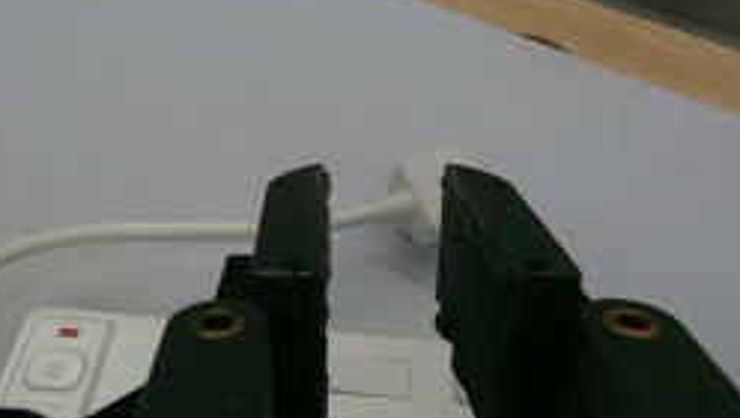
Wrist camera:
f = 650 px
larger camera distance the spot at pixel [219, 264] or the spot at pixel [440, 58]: the spot at pixel [440, 58]
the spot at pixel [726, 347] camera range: 26.6cm
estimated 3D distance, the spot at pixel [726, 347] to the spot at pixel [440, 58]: 20.1cm
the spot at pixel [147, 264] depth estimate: 26.7cm
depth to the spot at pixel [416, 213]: 26.3cm
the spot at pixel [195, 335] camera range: 6.7cm
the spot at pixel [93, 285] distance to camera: 25.8cm
